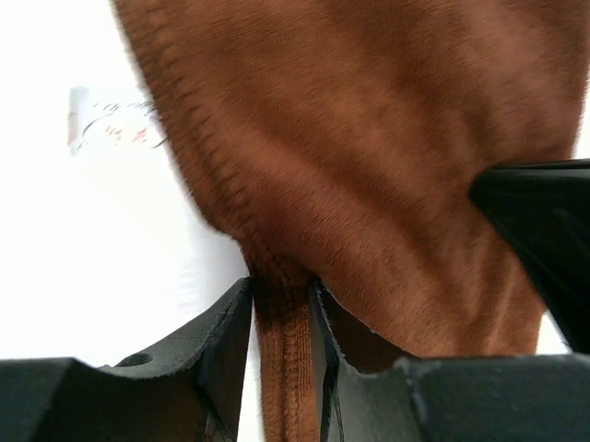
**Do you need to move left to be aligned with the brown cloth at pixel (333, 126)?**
no

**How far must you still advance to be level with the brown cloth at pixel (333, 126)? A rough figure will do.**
About 2 centimetres along the axis.

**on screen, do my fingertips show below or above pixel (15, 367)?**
In the 2D image, the fingertips are above pixel (15, 367).

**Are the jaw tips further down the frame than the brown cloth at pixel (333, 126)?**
Yes.

